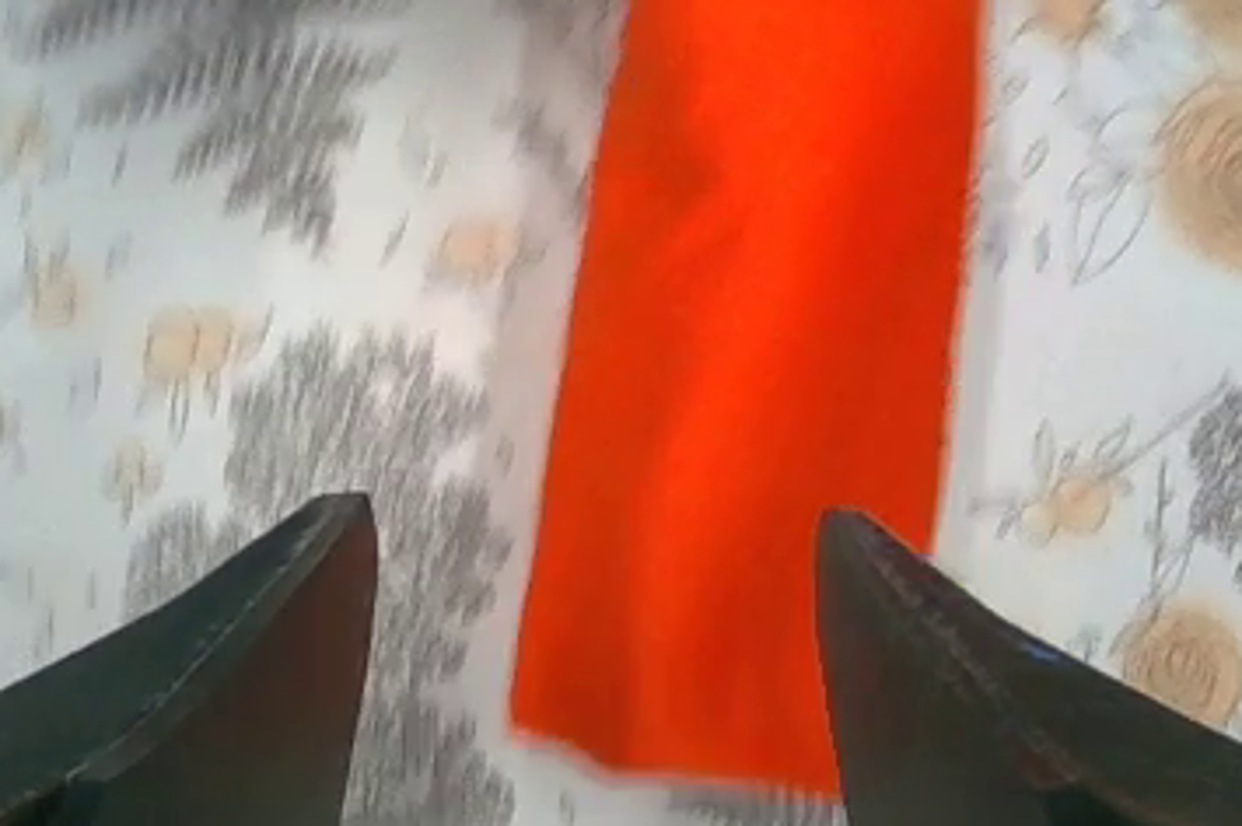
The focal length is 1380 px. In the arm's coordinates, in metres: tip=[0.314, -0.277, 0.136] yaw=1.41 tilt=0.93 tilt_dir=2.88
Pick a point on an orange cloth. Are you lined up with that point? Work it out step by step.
Orange cloth: at (781, 190)
Going straight down, the gripper lands at: (516, 487)
Gap right in the picture ~ 0.038 m
Gap up in the picture ~ 0.050 m
Picture right, in the arm's axes = (cos(yaw), sin(yaw)) = (cos(1.41), sin(1.41)) = (0.160, 0.987)
Picture up, in the arm's axes = (-sin(yaw), cos(yaw)) = (-0.987, 0.160)
Move = gap right * picture right + gap up * picture up = 0.038 * (0.160, 0.987) + 0.050 * (-0.987, 0.160) = (-0.043, 0.046) m
Target = tip + move = (0.314, -0.277) + (-0.043, 0.046) = (0.271, -0.231) m
Length of the move = sqrt((-0.043)**2 + 0.046**2) = 0.063 m
Lined up (within 0.02 m)? 0.063 >= 0.02, so no
